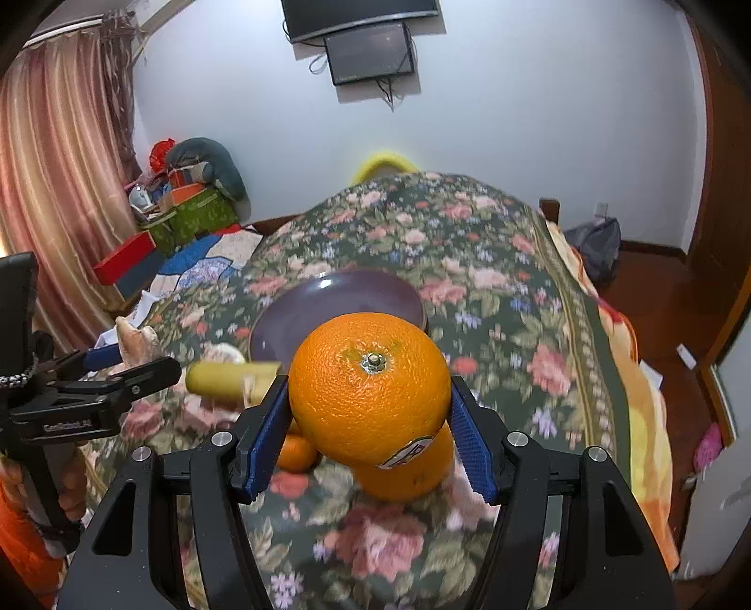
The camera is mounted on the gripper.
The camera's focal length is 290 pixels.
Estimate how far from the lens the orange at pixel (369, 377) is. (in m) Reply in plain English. The camera is separated from the orange at pixel (369, 377) by 0.095 m.
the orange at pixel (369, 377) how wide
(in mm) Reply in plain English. To fit around the orange at pixel (369, 377), the fingers should spread 60 mm.
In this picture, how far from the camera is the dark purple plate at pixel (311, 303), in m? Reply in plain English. The dark purple plate at pixel (311, 303) lies at roughly 0.357 m from the camera.
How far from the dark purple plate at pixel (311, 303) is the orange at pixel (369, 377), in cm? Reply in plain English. A string stretched from the orange at pixel (369, 377) to the dark purple plate at pixel (311, 303) would measure 27.3 cm.
